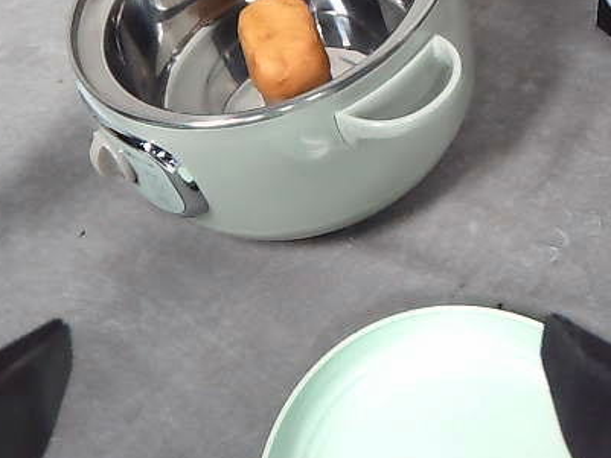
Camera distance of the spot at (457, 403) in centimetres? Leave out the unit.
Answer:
36.9
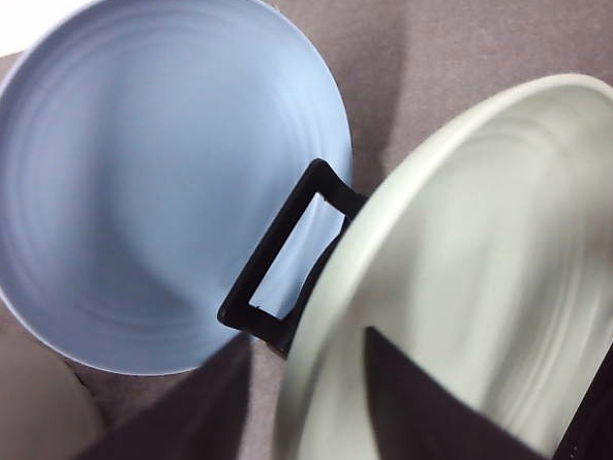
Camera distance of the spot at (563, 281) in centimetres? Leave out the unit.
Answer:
20.3
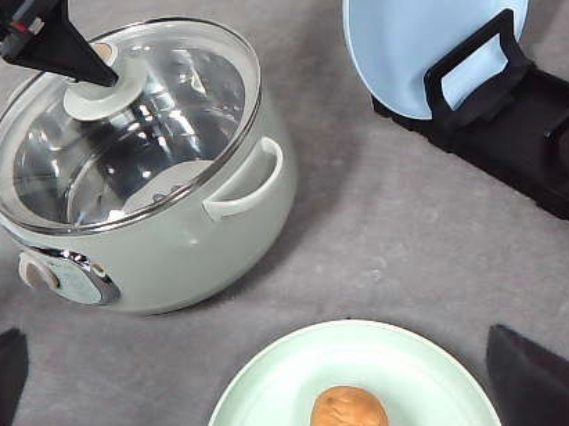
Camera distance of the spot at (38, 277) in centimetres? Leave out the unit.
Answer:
48.2
